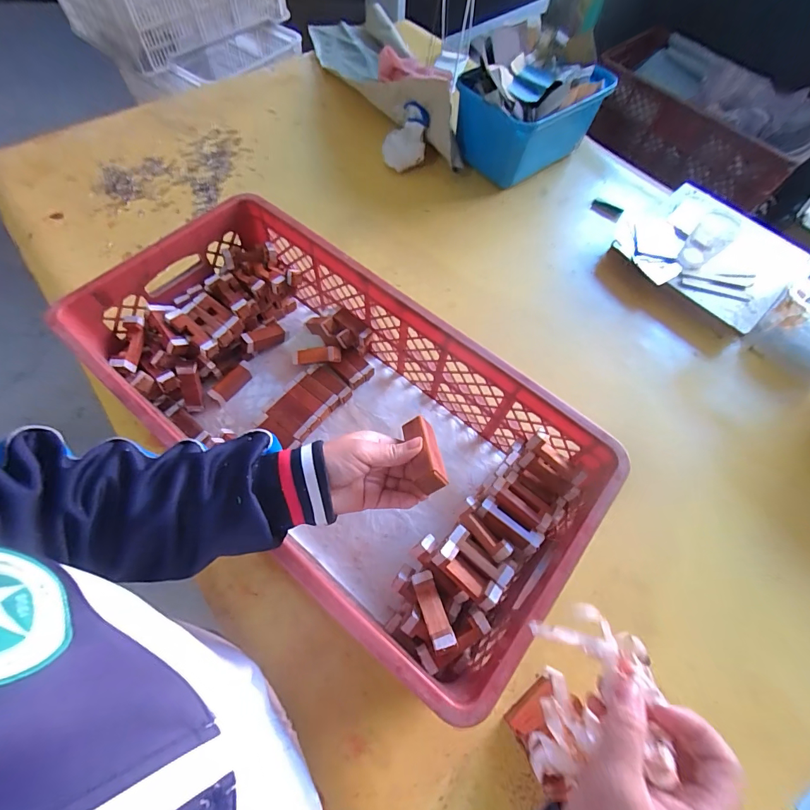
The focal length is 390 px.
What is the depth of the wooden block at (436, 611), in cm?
41.8
